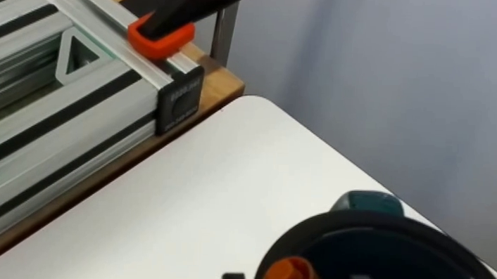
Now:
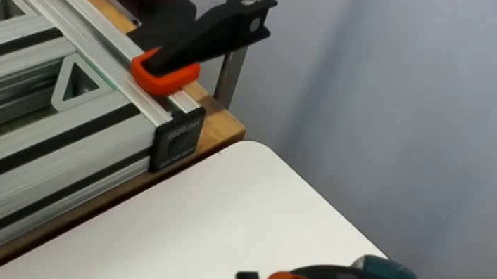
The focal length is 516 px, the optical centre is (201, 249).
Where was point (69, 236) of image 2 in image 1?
[87, 204]
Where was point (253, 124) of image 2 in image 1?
[254, 82]
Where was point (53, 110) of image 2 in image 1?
[59, 84]
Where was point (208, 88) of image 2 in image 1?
[204, 47]
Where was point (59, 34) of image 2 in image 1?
[55, 10]
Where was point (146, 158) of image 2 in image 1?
[152, 122]
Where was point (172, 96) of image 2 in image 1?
[170, 58]
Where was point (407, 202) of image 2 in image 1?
[416, 145]
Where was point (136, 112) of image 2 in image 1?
[137, 77]
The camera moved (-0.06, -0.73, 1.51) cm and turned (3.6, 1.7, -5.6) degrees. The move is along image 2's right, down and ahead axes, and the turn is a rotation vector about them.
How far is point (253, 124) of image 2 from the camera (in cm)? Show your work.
Match in image 1: (254, 82)
Lens distortion: small
With the camera's turn undone = (254, 82) rotated by (-3.6, -1.7, 5.6) degrees = (252, 123)
Parallax in x = 252 − 253 = -1 px, too small to triangulate
Depth by eye ≈ 120.6 cm
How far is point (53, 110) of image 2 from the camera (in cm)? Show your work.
Match in image 1: (59, 84)
Lens distortion: small
With the camera's turn undone = (59, 84) rotated by (-3.6, -1.7, 5.6) degrees = (60, 104)
Parallax in x = 60 − 53 = 7 px, too small to triangulate
Depth by eye ≈ 28.6 cm
